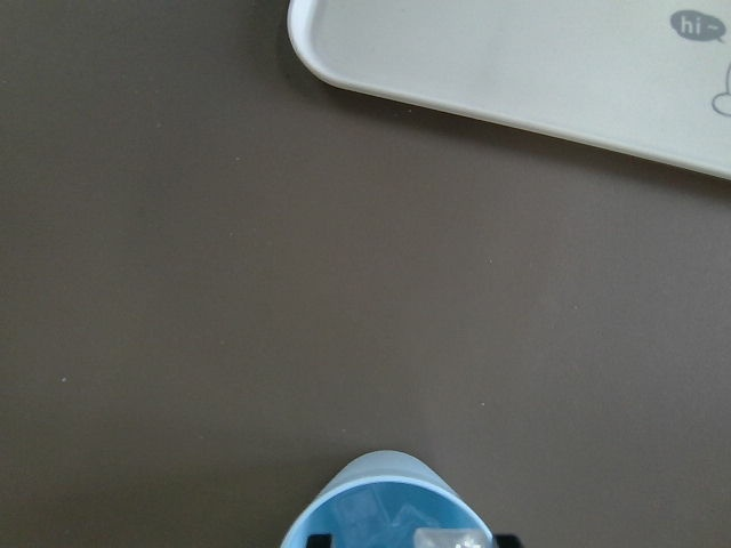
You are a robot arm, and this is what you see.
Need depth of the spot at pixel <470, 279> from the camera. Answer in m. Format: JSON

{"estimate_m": 0.260}

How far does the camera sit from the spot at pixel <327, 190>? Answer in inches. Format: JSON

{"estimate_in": 10.5}

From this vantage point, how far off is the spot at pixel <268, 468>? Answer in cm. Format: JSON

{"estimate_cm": 25.3}

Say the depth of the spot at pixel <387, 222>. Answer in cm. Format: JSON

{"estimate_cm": 26.4}

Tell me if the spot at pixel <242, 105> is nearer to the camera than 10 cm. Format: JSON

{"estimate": false}

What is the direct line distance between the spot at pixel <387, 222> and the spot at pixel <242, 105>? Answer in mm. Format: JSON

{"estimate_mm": 96}

